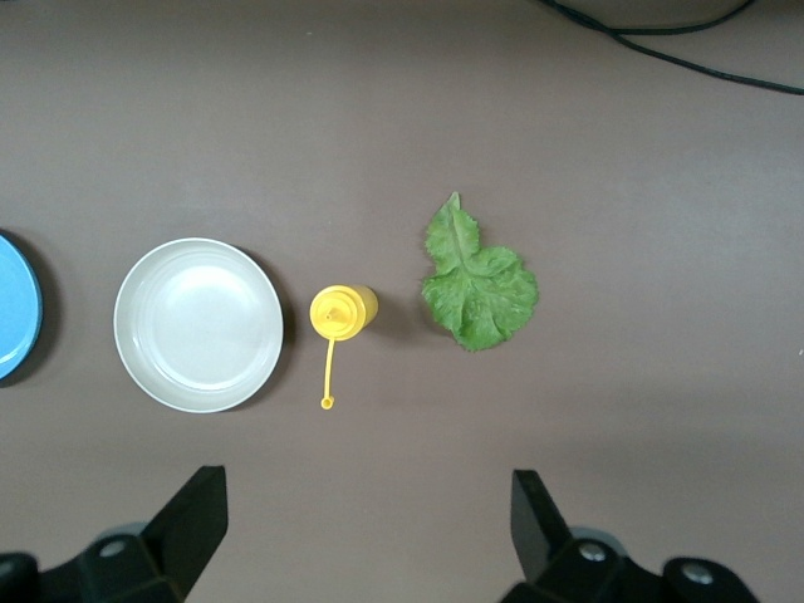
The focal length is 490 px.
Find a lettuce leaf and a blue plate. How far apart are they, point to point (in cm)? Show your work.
Lettuce leaf: at (479, 284), depth ~ 53.3 cm
Blue plate: at (16, 305), depth ~ 57.9 cm
Gap in the image plane ~ 54.9 cm
Depth gap = 57.9 - 53.3 = 4.6 cm
Distance = sqrt(gap in the image plane**2 + depth gap**2) = sqrt(54.9**2 + 4.6**2) = 55.1 cm
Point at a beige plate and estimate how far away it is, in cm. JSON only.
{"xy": [199, 327], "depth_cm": 56.4}
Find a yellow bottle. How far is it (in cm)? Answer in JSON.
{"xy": [343, 310], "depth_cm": 40.3}
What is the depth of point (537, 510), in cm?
12.2
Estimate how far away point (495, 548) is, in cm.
55.9
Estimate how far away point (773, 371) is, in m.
0.524
